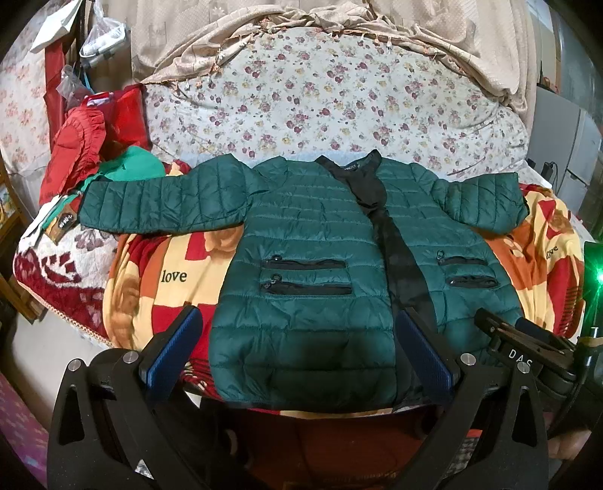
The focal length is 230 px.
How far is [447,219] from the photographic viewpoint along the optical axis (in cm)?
41.2

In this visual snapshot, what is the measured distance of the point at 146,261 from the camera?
1.147 ft

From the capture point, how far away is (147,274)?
0.34 meters

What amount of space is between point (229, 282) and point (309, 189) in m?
0.29

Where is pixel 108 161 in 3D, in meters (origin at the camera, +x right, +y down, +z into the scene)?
(-0.537, -0.241, 0.459)

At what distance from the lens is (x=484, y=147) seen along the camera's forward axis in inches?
22.90

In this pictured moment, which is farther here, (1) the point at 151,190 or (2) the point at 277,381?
(1) the point at 151,190

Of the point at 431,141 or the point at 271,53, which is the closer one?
the point at 271,53

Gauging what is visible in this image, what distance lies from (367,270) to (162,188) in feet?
1.43

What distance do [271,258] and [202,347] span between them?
6.06 inches

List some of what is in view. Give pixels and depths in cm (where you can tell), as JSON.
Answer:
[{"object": "dark green quilted jacket", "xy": [309, 260], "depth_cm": 31.5}, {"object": "floral sheet", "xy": [320, 98], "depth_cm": 58.6}, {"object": "light green garment", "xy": [132, 166], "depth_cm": 48.1}, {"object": "white fridge", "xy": [573, 151]}]

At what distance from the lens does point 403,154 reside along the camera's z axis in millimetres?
610

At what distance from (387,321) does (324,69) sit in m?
0.70

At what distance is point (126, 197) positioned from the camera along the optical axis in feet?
1.24

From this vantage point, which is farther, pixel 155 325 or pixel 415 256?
pixel 415 256

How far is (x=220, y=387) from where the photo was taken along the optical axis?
8.37 inches

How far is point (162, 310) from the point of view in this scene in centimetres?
29.0

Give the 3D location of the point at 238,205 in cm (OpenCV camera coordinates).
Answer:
(-11.1, -7.6, 41.5)
